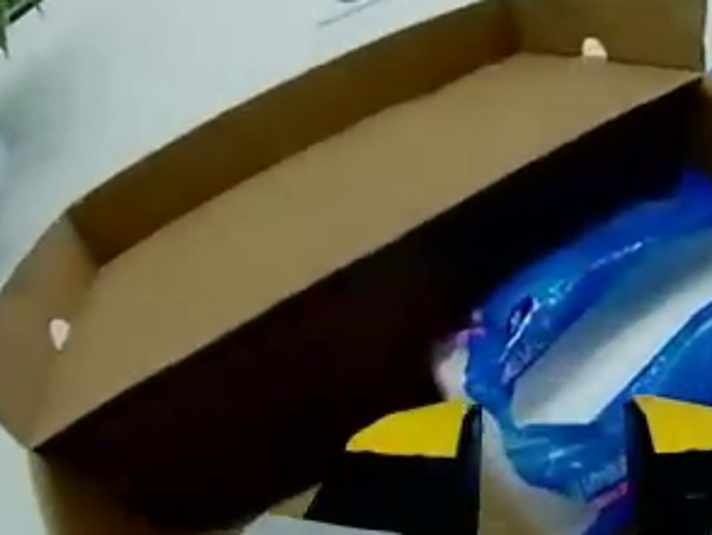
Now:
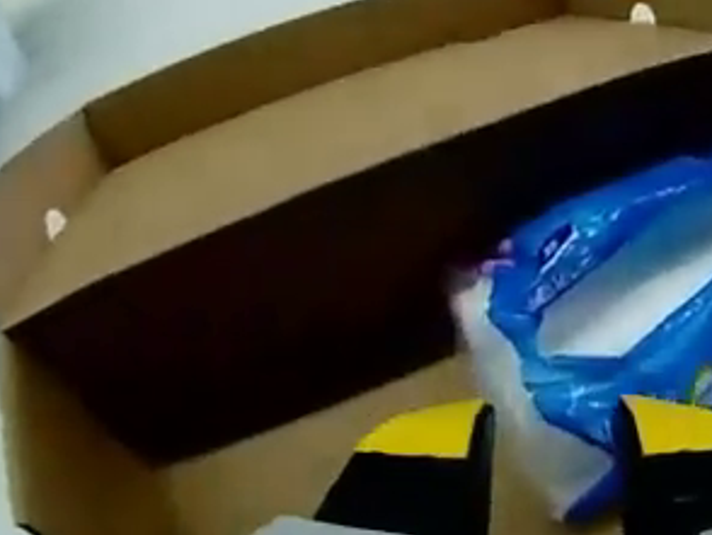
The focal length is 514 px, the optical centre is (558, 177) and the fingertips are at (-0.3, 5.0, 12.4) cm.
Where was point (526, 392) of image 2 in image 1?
[506, 457]
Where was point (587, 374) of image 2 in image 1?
[561, 438]
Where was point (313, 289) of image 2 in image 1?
[304, 373]
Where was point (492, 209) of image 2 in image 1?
[464, 275]
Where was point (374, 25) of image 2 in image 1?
[336, 87]
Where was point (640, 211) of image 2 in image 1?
[597, 277]
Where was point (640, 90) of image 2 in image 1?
[596, 142]
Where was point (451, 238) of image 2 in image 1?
[428, 310]
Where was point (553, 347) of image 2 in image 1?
[526, 416]
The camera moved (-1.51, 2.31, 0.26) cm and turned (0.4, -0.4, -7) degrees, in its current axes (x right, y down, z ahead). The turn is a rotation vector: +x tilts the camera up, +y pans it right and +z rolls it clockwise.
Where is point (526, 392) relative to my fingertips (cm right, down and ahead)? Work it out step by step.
Match in image 1: (506, 457)
Lens distortion: too large to triangulate
Estimated depth ≈ 13.7 cm
Right of the camera ≈ -0.9 cm
Down from the camera ≈ 6.1 cm
From the fingertips = (right, down, depth) - fingertips = (-0.9, 6.1, 13.7) - (-0.3, 5.0, 12.4) = (-0.6, 1.1, 1.3) cm
If I closed now, would that point be between the fingertips? maybe
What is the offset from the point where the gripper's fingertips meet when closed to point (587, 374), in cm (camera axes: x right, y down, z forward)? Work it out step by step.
Match in image 1: (561, 438)
Lens distortion: too large to triangulate
Estimated depth ≈ 13.4 cm
Right of the camera ≈ 0.8 cm
Down from the camera ≈ 5.4 cm
From the fingertips = (right, down, depth) - fingertips = (0.8, 5.4, 13.4) - (-0.3, 5.0, 12.4) = (1.1, 0.4, 1.0) cm
If I closed now, would that point be between the fingertips? maybe
